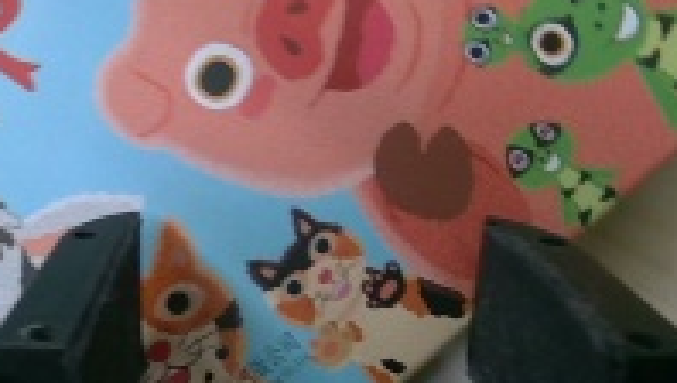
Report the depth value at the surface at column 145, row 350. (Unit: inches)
3.7 in
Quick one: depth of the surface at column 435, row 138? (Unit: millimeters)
100 mm
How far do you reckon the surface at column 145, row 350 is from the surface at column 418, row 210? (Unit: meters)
0.040 m
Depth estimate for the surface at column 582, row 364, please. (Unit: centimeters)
7.1 cm
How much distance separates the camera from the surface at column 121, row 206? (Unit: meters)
0.097 m
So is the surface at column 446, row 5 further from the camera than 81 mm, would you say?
Yes
